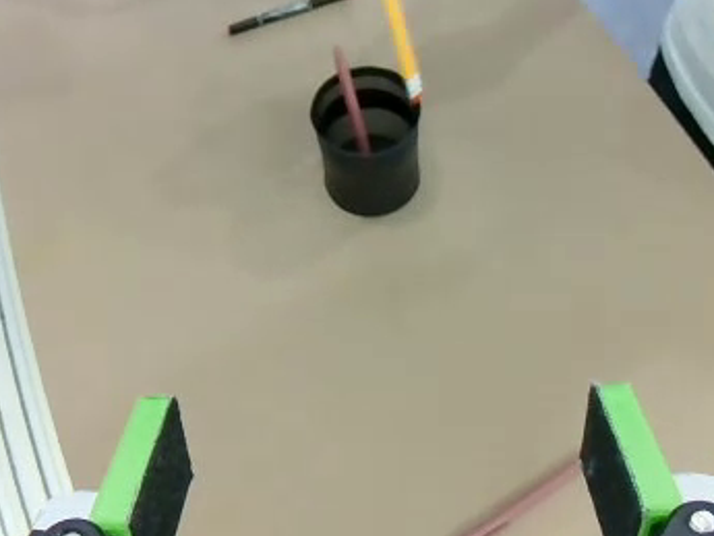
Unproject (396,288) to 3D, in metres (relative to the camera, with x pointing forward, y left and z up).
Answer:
(0.597, -0.031, -0.017)

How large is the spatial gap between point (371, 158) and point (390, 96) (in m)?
0.07

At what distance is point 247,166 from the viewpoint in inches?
25.64

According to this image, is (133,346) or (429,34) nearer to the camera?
(133,346)

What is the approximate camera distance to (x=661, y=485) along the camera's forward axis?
103 mm

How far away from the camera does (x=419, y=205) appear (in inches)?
24.63

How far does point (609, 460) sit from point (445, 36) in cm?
63.4

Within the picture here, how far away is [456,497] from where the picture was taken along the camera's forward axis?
528 millimetres

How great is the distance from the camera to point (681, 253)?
1.933 ft

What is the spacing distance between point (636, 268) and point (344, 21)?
1.201 ft

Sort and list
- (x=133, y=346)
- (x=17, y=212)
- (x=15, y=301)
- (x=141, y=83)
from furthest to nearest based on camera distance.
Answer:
1. (x=15, y=301)
2. (x=141, y=83)
3. (x=17, y=212)
4. (x=133, y=346)

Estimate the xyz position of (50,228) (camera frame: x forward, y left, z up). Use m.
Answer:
(0.640, 0.277, 0.032)

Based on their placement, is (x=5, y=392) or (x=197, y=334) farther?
(x=5, y=392)

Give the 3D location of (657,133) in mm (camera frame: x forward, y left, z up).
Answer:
(637, -273, 119)

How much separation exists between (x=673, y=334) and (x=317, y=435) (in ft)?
0.95

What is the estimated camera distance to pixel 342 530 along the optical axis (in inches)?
20.63

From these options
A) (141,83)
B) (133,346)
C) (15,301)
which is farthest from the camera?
(15,301)

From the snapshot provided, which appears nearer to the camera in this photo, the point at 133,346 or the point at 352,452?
the point at 352,452

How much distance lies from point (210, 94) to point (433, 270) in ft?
0.90

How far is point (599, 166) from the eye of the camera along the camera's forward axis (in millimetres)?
629

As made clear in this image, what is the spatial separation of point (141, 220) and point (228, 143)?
0.344 ft

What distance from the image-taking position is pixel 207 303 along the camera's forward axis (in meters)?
0.60

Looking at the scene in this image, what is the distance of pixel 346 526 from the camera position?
0.53 meters
